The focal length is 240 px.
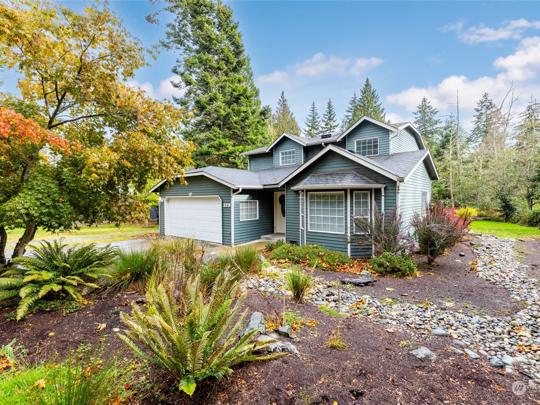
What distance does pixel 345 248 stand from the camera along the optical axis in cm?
859

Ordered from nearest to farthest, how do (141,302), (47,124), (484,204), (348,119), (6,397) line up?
(6,397)
(141,302)
(47,124)
(484,204)
(348,119)

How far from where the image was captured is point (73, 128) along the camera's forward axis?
6.32m

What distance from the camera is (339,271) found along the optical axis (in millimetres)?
7103

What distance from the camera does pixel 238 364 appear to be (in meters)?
2.68

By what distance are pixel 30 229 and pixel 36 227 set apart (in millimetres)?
121

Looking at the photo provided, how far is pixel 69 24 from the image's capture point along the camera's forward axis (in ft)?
17.7

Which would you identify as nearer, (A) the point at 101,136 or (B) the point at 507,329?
(B) the point at 507,329

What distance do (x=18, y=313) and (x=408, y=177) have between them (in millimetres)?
10486

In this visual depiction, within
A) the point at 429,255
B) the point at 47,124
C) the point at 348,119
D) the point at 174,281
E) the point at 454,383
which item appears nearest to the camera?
the point at 454,383

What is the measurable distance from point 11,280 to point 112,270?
1377 millimetres

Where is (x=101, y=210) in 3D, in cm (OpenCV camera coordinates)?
(-420, 20, 608)

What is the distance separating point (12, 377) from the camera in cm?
228

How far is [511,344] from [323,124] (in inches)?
1414

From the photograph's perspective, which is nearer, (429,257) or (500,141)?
(429,257)

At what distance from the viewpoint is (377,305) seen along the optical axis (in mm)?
4590

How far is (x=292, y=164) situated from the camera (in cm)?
1444

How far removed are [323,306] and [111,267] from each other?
4316 mm

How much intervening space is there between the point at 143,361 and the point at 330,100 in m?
37.6

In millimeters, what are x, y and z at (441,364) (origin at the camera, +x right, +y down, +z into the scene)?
(2031, 1912, 2721)

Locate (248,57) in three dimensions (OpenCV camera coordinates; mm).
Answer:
(-1997, -13919, 22811)

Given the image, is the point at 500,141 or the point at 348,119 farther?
the point at 348,119

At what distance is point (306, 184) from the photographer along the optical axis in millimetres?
9216
